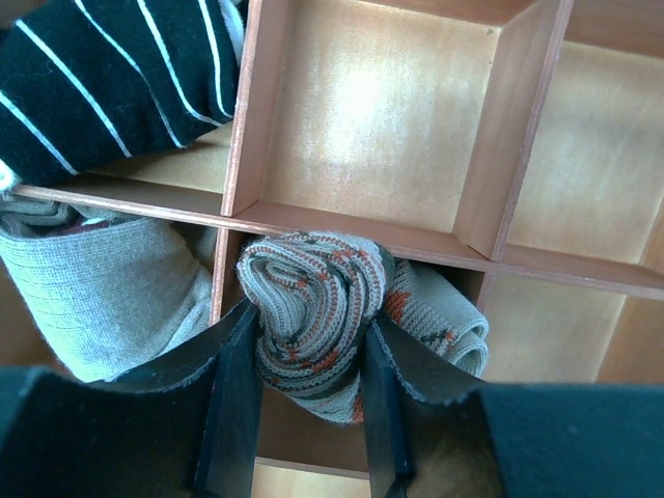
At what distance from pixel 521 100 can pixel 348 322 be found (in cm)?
8.4

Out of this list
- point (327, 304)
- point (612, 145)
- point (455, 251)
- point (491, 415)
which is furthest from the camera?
point (612, 145)

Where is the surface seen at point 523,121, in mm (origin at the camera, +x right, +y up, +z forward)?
(56, 38, 118)

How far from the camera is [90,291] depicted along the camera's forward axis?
0.388 feet

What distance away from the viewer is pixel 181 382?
6.8cm

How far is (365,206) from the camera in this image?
165mm

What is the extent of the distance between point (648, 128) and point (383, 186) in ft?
0.341

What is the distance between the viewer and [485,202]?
13.7 centimetres

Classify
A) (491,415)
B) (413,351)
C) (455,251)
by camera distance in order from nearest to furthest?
(491,415)
(413,351)
(455,251)

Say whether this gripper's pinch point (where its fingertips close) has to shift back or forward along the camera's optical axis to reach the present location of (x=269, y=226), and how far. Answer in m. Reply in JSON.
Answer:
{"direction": "back", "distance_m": 0.023}

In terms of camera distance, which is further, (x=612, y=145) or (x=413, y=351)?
(x=612, y=145)

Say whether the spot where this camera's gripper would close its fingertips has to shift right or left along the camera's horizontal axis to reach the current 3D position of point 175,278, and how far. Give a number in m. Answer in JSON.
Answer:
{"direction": "left", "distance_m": 0.050}

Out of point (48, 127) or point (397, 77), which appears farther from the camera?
point (397, 77)

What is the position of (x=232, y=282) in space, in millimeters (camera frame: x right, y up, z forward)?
(-33, -10, 136)

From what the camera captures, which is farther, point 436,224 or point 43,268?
point 436,224

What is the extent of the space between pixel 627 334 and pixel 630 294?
2.36 inches

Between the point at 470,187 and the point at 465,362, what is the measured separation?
0.067 m

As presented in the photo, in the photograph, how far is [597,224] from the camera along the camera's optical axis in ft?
0.540

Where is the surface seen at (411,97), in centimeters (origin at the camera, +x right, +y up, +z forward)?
(3.1, 5.9, 15.4)

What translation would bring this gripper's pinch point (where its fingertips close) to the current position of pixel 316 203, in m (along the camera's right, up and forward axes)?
(0.000, 0.037, 0.017)

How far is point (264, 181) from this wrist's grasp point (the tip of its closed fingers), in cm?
5.2

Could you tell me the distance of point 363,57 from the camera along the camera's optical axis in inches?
5.91

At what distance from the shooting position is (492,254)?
0.125 metres

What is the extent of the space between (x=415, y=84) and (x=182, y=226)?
0.343 feet

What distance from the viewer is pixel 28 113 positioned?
0.104 m

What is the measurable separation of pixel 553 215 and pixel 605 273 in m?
0.035

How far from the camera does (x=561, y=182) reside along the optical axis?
16.1 centimetres
